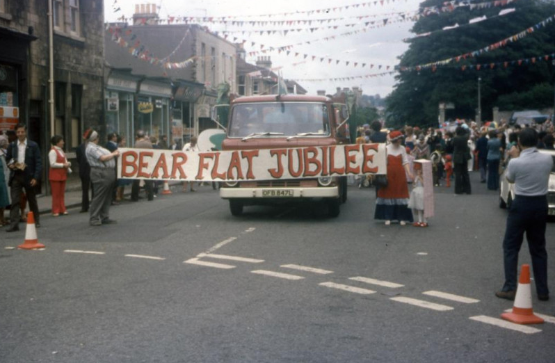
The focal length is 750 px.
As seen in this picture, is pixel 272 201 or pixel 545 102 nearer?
pixel 272 201

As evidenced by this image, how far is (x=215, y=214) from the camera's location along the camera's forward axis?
15668 millimetres

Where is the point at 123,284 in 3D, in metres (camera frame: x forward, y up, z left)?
(8.38, -1.15, 1.72)

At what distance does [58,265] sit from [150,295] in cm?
242

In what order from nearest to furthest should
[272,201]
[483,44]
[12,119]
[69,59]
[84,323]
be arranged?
[84,323] → [272,201] → [12,119] → [69,59] → [483,44]

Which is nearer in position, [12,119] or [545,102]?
[12,119]

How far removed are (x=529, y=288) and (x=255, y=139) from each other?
28.1 feet

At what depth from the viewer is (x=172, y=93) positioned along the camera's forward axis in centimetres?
3879

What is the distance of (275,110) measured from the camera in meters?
14.9

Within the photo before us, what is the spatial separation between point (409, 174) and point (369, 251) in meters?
3.12

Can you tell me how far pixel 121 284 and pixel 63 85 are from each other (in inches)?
691

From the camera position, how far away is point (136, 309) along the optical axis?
7.09 meters

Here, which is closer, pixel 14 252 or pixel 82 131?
pixel 14 252

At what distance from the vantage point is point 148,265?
9.59 metres

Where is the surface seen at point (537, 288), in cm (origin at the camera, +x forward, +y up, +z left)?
(766, -111, -270)

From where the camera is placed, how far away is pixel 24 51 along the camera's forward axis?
844 inches

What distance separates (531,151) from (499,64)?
45.2 meters

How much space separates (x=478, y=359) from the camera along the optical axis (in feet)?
18.0

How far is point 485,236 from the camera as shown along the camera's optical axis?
12.5 m

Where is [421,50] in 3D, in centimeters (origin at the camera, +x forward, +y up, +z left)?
(5688, 1007, -1108)

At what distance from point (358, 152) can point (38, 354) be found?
9.52 metres

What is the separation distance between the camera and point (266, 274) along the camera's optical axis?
8.91 m

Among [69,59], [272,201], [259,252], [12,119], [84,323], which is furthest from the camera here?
[69,59]
